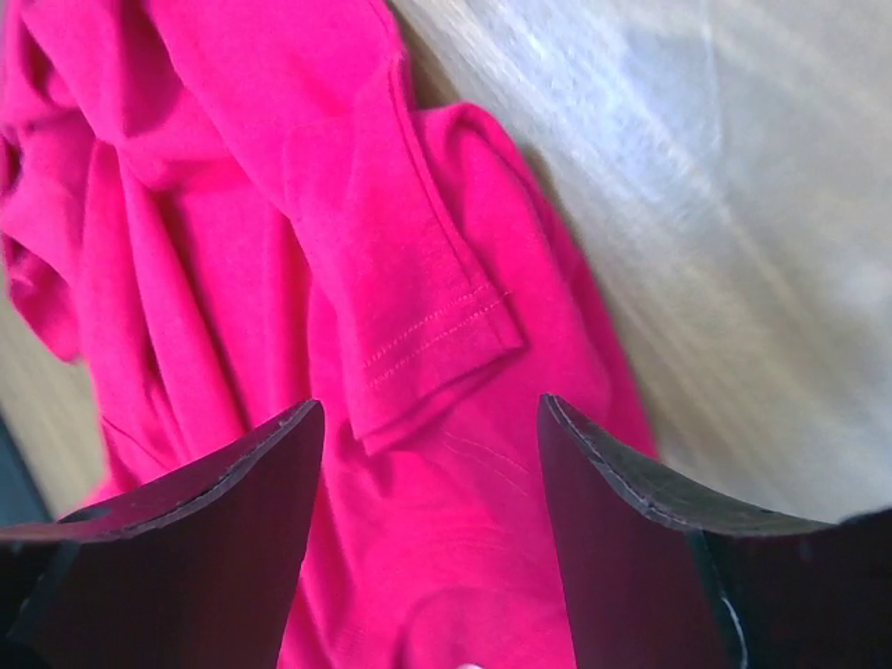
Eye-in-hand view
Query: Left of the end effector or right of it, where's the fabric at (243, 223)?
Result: left
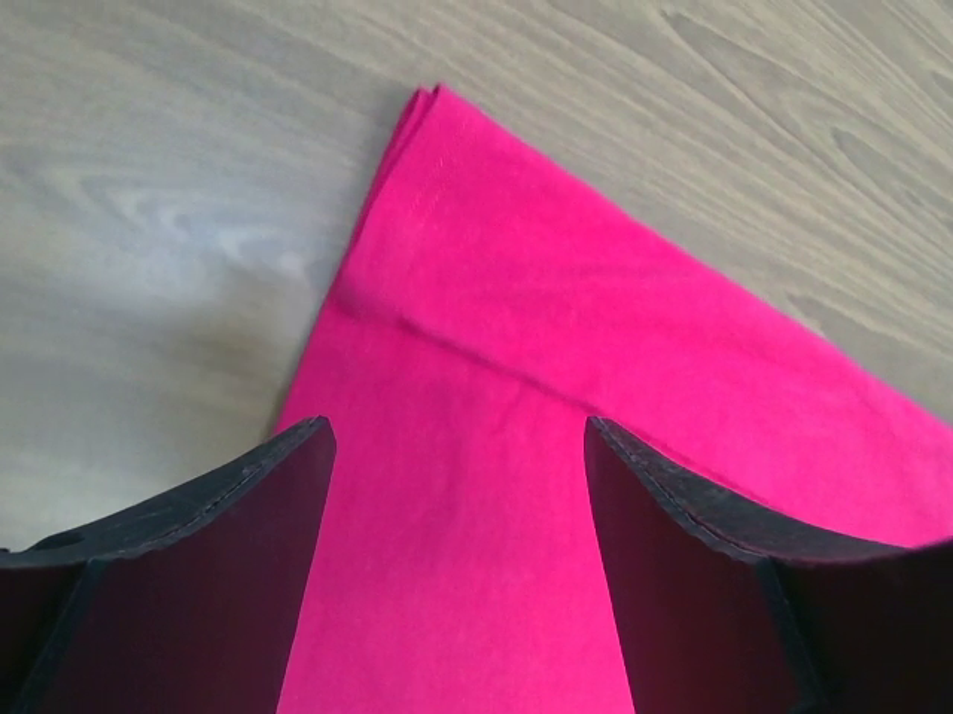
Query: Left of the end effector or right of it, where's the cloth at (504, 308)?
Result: right
